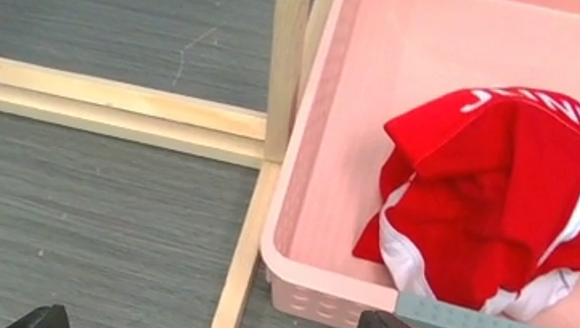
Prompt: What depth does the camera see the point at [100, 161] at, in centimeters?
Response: Approximately 42.7 cm

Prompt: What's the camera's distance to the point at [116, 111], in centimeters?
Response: Approximately 42.1 cm

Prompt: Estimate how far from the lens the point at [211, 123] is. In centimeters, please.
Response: Approximately 39.7 cm

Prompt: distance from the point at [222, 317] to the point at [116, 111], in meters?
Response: Approximately 0.148 m

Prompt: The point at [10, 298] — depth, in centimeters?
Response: Approximately 37.5 cm

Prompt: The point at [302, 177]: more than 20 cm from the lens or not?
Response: Yes

